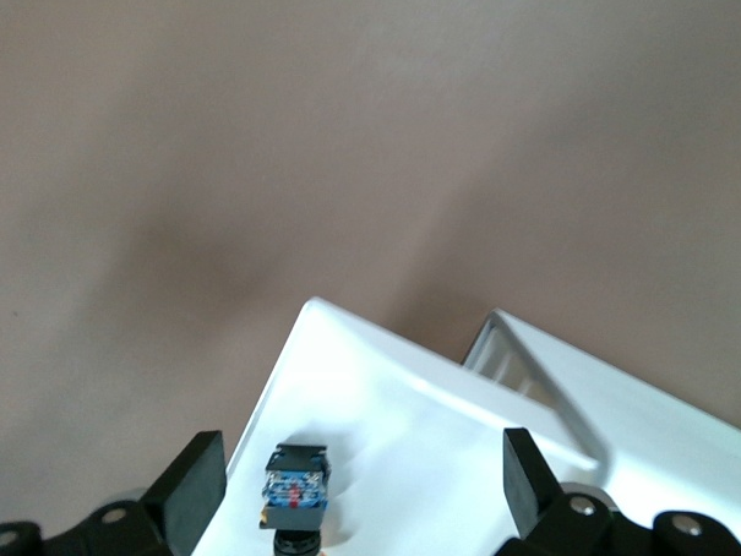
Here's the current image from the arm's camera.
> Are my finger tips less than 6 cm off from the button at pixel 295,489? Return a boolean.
false
